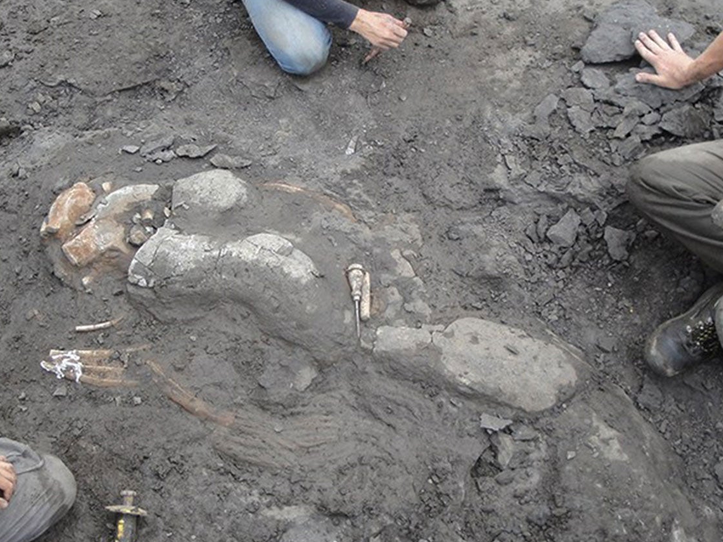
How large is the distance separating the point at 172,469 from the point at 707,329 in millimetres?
1755

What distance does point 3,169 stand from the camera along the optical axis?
3.41 m

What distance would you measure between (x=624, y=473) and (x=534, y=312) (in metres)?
0.61

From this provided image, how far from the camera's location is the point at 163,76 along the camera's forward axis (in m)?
3.74

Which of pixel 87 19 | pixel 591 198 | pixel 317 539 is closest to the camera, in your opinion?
pixel 317 539

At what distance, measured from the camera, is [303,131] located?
3489 mm

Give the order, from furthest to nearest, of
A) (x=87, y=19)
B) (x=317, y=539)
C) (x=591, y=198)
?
(x=87, y=19)
(x=591, y=198)
(x=317, y=539)

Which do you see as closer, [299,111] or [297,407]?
[297,407]

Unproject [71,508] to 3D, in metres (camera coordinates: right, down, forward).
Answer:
(-0.90, 0.74, 2.75)

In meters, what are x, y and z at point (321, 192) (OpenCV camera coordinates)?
(-0.15, -0.29, 3.25)

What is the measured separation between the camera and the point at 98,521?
9.00 feet

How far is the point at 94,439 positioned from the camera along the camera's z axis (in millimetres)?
2843

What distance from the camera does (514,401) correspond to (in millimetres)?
2842

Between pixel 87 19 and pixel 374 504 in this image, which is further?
pixel 87 19

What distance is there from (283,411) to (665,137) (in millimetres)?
1747

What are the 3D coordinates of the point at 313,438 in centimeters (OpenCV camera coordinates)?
(-15, 53, 282)

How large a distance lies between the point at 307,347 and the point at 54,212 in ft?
3.48

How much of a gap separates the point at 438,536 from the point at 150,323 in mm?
1161

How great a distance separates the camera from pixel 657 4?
3836mm

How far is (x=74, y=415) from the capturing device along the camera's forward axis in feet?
9.47

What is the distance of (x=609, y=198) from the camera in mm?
3223

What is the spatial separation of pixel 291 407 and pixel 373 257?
0.60m

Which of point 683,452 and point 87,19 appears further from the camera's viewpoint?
point 87,19
